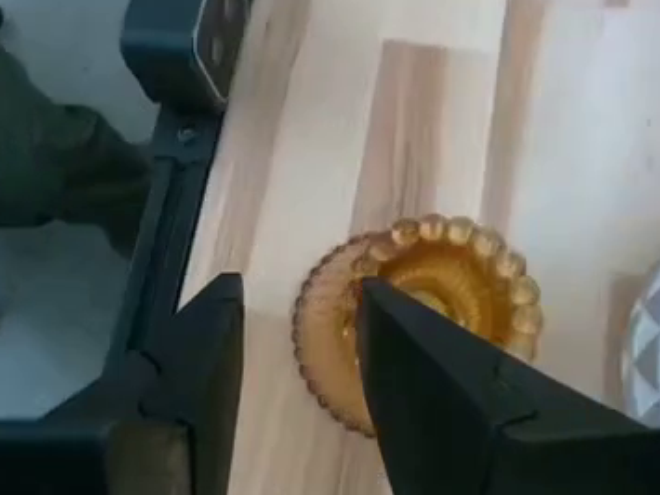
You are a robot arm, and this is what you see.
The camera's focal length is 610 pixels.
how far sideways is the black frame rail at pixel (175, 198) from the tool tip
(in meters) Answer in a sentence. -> Taken left-right from the claw, the black frame rail at pixel (175, 198) is located 0.035 m to the left.
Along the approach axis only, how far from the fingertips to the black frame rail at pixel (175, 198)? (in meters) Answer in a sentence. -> In the pointing direction, the distance still to close between the jaws and the black frame rail at pixel (175, 198) is 0.104 m.
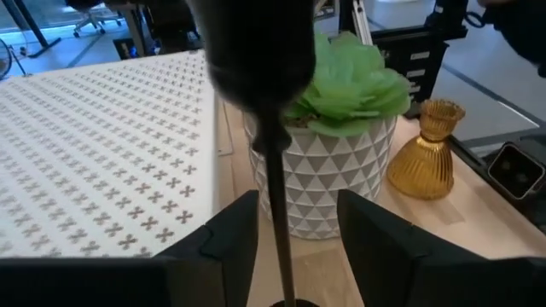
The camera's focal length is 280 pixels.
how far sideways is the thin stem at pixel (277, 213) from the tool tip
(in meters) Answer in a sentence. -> Taken left-right from the claw, the thin stem at pixel (277, 213) is located 0.009 m to the left.
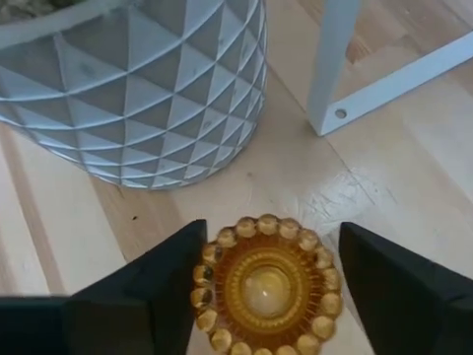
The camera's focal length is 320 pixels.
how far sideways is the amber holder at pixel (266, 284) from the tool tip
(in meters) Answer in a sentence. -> Taken left-right from the claw, the amber holder at pixel (266, 284) is located 0.005 m to the left.
